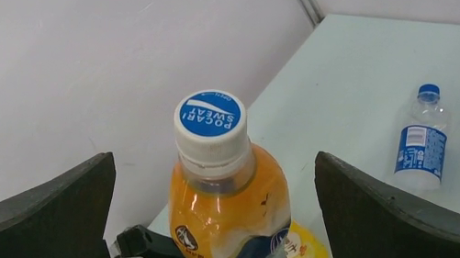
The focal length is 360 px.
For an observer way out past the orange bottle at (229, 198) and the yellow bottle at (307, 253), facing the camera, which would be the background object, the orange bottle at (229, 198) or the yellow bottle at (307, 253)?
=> the orange bottle
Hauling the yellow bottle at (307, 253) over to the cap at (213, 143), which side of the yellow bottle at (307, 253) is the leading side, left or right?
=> left
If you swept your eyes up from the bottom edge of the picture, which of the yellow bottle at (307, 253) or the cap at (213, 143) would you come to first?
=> the yellow bottle
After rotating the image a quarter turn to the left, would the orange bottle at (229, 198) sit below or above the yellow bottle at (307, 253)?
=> below
